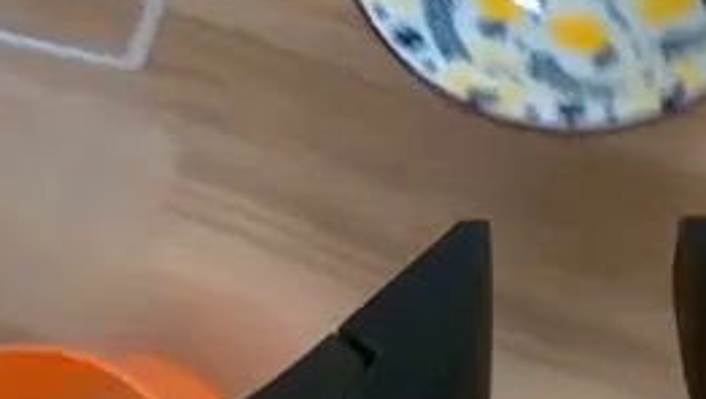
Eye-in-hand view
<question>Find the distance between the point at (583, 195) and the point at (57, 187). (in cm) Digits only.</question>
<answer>17.2</answer>
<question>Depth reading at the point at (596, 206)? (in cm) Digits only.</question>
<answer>24.6</answer>
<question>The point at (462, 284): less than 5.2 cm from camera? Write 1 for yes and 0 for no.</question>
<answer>0</answer>
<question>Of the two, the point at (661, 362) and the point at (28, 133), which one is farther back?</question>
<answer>point at (28, 133)</answer>
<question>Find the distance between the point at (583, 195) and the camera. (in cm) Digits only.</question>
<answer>24.8</answer>
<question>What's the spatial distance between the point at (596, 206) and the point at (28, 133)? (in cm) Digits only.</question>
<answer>18.8</answer>
